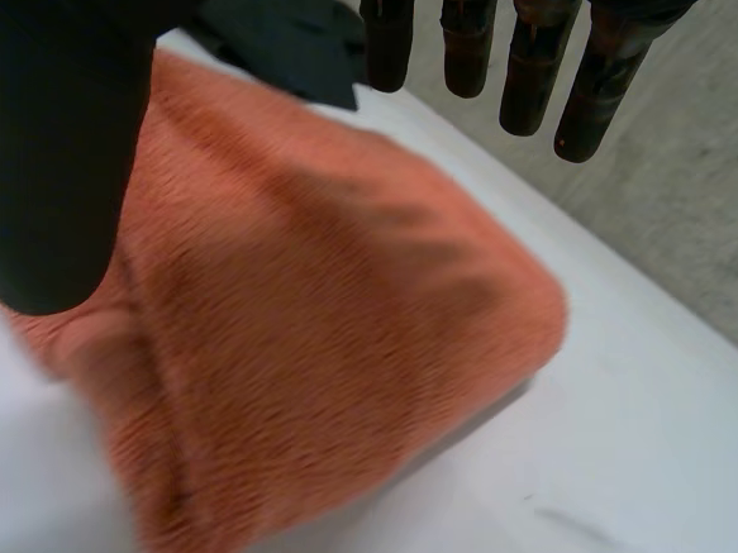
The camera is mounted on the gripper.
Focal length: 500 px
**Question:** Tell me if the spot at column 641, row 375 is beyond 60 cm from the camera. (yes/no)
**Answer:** no

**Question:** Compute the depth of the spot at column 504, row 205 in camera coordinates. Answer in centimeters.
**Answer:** 52.4

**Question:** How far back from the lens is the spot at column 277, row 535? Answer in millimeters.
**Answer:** 137

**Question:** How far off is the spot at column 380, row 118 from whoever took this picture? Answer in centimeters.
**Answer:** 55.1

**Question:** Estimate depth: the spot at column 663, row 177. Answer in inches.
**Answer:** 23.9

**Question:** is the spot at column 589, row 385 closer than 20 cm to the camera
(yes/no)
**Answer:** no

